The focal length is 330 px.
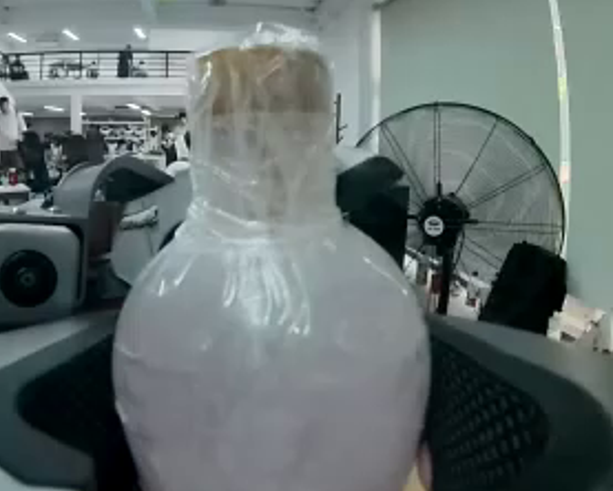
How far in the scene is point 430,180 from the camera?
110.6cm

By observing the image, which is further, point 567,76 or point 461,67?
point 461,67

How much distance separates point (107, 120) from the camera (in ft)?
10.512

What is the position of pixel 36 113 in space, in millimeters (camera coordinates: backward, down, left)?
(-2942, -1353, 3113)

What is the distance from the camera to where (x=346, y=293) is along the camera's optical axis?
0.066m

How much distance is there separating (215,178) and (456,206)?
3.793ft

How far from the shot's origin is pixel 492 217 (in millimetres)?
1043

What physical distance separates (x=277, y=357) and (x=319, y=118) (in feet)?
0.147

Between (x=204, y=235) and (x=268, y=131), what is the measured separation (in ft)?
0.080

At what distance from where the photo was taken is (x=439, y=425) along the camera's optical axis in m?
0.078

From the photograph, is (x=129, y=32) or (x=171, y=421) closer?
(x=171, y=421)

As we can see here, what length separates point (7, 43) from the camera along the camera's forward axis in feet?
8.469

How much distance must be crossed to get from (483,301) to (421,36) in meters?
1.843

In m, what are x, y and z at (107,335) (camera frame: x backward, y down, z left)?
(-0.067, 0.021, 0.042)

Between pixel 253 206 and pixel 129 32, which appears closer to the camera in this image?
pixel 253 206

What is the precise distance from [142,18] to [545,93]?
3946 mm

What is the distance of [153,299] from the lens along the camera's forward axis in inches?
2.50

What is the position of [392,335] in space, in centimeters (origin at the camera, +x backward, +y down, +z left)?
(-6.8, 1.8, -1.7)

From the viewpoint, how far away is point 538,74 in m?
1.292

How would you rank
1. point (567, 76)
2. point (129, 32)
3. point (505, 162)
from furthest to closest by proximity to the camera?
1. point (129, 32)
2. point (567, 76)
3. point (505, 162)

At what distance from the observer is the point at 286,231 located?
6.4cm

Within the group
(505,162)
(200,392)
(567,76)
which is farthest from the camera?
(567,76)

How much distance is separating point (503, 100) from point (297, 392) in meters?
1.983
